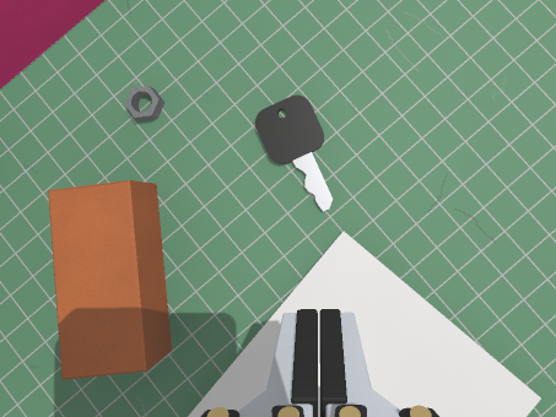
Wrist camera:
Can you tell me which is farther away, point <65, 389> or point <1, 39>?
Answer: point <1, 39>
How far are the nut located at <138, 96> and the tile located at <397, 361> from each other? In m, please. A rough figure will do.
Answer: 0.15
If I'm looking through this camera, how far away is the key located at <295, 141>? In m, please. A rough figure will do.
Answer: 0.19
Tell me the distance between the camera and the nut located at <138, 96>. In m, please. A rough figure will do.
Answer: 0.20
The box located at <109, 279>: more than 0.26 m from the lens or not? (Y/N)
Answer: N.
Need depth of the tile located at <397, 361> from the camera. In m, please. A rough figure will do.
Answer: 0.19
